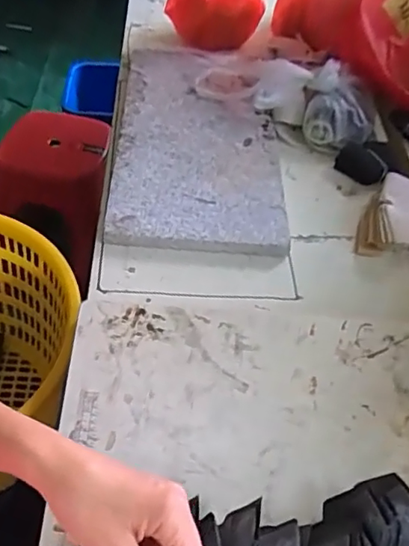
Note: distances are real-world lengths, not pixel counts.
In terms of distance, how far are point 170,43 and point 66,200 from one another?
47.2cm

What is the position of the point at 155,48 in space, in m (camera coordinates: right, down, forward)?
(-0.123, -0.549, 1.360)

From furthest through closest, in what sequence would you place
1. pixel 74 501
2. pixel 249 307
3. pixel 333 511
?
pixel 249 307 > pixel 333 511 > pixel 74 501

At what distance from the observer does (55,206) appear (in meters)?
1.476

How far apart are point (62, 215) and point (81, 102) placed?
0.491 meters

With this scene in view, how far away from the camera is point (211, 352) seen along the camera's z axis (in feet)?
2.359

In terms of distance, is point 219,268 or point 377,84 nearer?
point 219,268

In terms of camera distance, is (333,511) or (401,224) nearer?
(333,511)

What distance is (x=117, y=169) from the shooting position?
975 mm

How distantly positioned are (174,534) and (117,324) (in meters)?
0.421

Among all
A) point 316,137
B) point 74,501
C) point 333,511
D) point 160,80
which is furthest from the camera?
point 160,80

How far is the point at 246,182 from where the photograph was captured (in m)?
0.968

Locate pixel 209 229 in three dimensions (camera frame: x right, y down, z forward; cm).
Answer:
(0.7, -7.0, 88.7)

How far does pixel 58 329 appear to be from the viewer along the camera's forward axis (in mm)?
933

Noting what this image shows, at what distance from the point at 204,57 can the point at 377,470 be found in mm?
980

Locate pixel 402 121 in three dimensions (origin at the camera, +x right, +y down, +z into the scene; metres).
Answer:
(0.371, -0.285, 1.086)

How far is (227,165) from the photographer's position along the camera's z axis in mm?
1000

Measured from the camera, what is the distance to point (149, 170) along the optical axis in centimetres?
98.1

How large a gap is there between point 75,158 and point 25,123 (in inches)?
8.35

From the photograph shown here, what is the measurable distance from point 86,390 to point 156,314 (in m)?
0.146

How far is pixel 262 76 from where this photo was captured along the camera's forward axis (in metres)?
1.111

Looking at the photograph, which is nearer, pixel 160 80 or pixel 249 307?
pixel 249 307

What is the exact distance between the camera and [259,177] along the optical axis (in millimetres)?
987
